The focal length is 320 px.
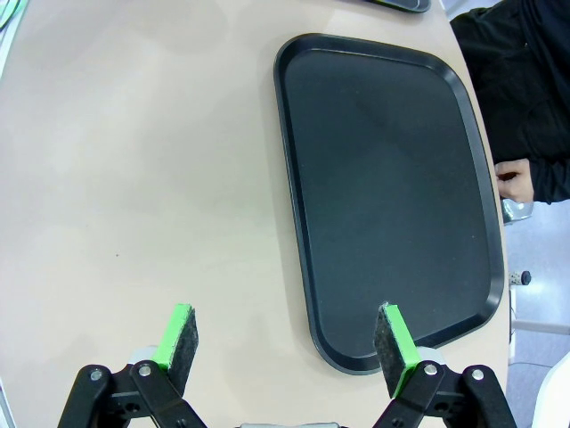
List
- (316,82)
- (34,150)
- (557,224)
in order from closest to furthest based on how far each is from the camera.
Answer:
(34,150), (316,82), (557,224)

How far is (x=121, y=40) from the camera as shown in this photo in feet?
0.853

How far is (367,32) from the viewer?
341mm

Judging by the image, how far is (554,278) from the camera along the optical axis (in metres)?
1.603

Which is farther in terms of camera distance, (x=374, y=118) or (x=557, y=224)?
(x=557, y=224)

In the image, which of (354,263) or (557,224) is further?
(557,224)

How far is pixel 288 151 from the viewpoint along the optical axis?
0.920 ft

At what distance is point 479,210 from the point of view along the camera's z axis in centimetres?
35.0

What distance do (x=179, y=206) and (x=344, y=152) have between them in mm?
163

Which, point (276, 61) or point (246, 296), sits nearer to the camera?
point (246, 296)

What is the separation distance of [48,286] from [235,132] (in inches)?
8.62

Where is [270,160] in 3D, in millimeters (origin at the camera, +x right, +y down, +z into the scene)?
(-14, -55, 287)

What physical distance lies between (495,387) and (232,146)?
26.2 cm

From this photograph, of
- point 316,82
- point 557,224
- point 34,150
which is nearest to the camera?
point 34,150

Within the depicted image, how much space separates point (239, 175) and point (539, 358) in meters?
2.309

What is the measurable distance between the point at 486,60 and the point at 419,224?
389mm

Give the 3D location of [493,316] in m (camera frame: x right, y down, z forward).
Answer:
(0.270, 0.123, 0.343)

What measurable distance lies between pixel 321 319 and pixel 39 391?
279 millimetres

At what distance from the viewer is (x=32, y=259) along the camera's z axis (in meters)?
0.218

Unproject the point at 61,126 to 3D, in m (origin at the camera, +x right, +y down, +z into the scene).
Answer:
(-0.209, -0.089, 0.237)

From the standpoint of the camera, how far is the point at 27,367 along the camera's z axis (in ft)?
0.659

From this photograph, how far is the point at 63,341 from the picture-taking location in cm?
21.7

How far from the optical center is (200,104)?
275 millimetres
